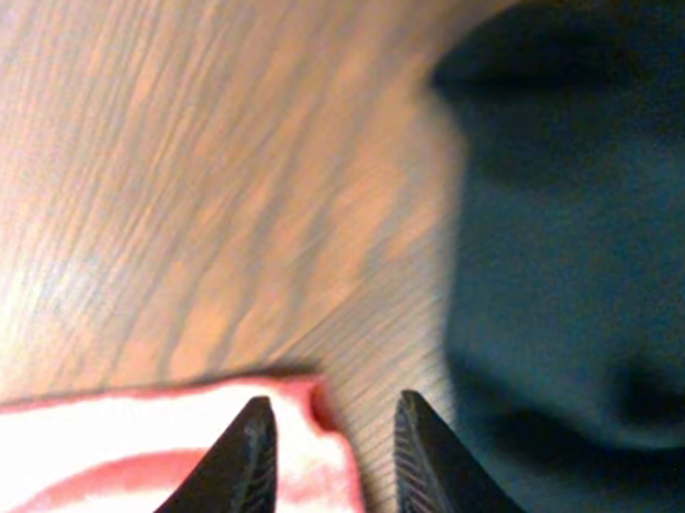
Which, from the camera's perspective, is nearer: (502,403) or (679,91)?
(679,91)

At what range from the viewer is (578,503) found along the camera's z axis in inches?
6.39

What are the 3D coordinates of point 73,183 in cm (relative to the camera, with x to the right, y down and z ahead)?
(-13.0, -3.5, 25.5)

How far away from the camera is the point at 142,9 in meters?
0.205

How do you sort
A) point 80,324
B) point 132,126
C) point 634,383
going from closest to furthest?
point 634,383
point 132,126
point 80,324

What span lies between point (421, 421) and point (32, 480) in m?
0.387

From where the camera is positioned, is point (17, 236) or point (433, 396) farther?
point (17, 236)

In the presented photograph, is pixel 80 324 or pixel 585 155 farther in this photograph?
pixel 80 324

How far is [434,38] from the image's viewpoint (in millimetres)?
156

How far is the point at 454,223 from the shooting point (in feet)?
0.556

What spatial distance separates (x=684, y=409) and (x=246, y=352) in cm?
15.8

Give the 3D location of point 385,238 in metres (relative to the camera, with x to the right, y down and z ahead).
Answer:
(0.015, -0.006, 0.184)

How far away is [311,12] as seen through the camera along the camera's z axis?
0.172 meters

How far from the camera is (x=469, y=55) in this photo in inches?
6.02

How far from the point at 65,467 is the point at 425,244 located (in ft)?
0.968

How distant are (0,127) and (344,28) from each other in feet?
0.673

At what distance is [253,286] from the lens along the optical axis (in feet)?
0.716

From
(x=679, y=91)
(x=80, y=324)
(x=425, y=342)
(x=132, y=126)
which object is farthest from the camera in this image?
(x=80, y=324)

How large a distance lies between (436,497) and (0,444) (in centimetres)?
41.6

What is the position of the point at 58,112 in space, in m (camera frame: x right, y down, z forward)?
(-0.133, -0.068, 0.246)

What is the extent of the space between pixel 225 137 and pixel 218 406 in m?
0.126

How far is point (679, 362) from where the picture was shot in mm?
149

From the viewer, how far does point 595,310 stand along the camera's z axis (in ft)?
0.509
